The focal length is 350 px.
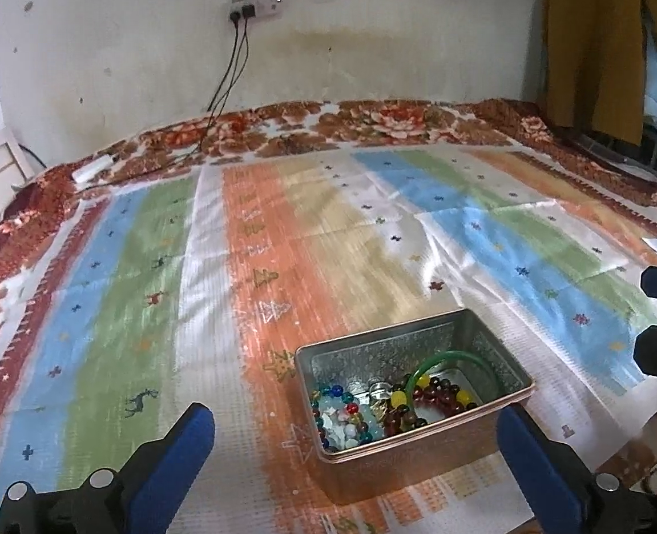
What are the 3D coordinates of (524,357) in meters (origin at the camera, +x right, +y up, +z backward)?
(0.179, -0.079, -0.276)

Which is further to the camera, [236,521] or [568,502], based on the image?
[236,521]

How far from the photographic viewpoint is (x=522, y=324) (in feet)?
1.041

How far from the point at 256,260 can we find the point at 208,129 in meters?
0.785

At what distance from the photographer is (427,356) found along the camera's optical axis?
26.8 cm

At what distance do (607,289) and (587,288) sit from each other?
37 millimetres

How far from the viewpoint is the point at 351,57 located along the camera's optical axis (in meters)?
1.056

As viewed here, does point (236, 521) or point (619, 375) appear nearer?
point (236, 521)

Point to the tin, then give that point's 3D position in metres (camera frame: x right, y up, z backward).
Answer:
(481, 331), at (0.113, -0.046, -0.239)

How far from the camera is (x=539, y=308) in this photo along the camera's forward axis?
34.9 centimetres

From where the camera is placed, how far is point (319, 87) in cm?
109.4

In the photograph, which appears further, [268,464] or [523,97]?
[523,97]

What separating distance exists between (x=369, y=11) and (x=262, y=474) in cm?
128.7

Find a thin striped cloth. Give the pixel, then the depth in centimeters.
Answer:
(120, 298), 39.9 centimeters

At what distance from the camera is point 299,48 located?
1.003m

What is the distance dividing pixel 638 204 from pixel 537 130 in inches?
20.33

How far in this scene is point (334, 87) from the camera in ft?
3.629

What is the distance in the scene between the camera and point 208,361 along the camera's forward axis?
12.03 inches

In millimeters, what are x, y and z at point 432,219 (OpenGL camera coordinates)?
(161, 78, -532)
